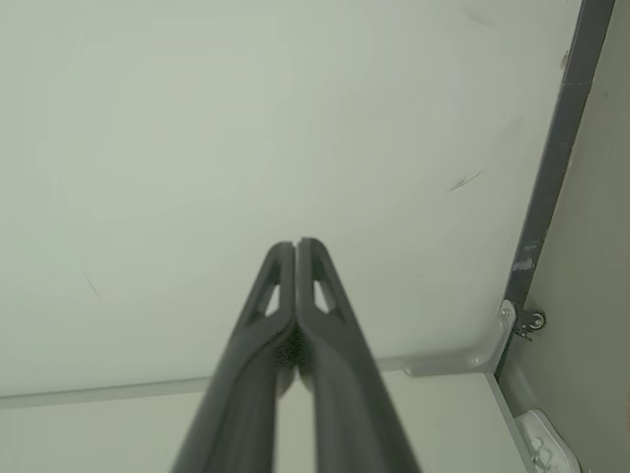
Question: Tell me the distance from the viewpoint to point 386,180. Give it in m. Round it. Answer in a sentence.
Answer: Point 386,180 is at a depth of 0.75 metres.

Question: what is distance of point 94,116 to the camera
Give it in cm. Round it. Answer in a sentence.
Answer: The distance between the lens and point 94,116 is 62 centimetres.

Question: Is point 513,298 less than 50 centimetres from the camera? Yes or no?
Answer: No.

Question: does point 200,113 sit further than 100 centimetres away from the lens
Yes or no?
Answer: No.

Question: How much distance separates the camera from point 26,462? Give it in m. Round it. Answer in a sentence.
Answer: The z-distance from the camera to point 26,462 is 0.84 metres.

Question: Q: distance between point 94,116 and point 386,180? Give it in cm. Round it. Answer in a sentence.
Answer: Going straight from point 94,116 to point 386,180 covers 44 centimetres.

